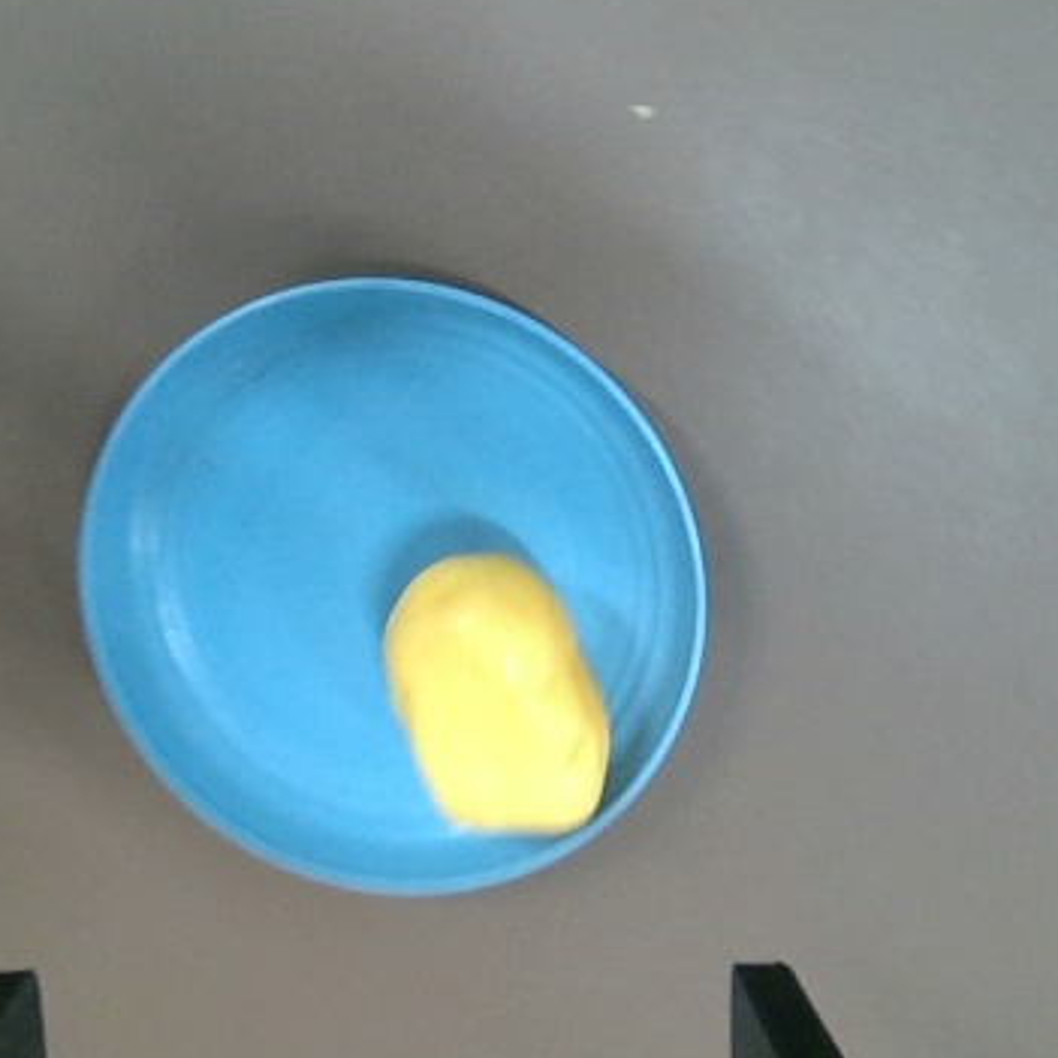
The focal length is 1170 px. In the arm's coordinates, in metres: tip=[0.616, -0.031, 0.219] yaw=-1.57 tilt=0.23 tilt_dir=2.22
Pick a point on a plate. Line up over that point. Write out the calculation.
Plate: at (354, 432)
Spot straight below the gripper: (540, 604)
Gap right in the picture ≈ -0.062 m
Gap up in the picture ≈ 0.047 m
Picture right, in the arm's axes = (cos(yaw), sin(yaw)) = (cos(-1.57), sin(-1.57)) = (0.001, -1.000)
Picture up, in the arm's axes = (-sin(yaw), cos(yaw)) = (1.000, 0.001)
Move = gap right × picture right + gap up × picture up = -0.062 × (0.001, -1.000) + 0.047 × (1.000, 0.001) = (0.047, 0.062) m
Target = tip + move = (0.616, -0.031) + (0.047, 0.062) = (0.663, 0.031) m
Length of the move = √(0.047² + 0.062²) = 0.078 m
Lined up before the move (within 0.02 m)? 0.078 ≥ 0.02, so no
